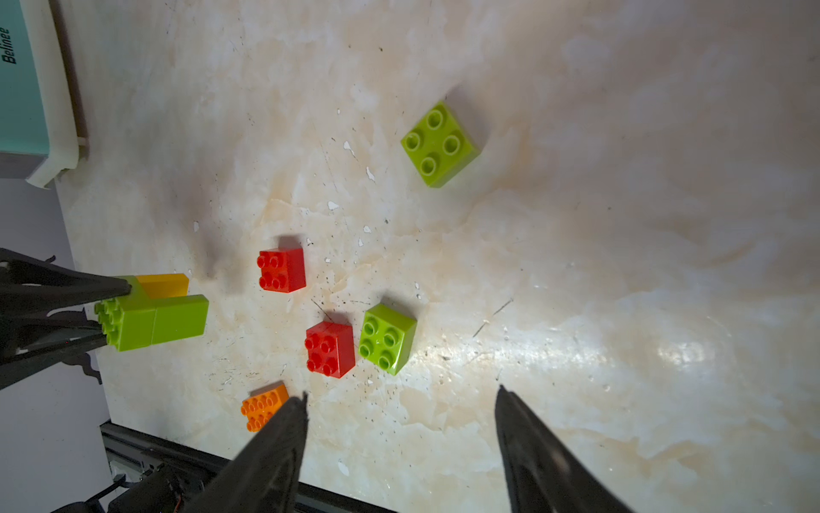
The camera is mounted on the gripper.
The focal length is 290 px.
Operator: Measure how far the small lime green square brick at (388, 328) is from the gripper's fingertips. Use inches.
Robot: Approximately 3.7 inches
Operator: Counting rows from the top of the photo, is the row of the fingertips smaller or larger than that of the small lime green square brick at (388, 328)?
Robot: Larger
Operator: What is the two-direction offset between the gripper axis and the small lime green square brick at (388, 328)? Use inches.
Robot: Left by 0.4 inches, then down by 1.6 inches
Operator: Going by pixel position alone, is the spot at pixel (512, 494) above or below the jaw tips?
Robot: Below
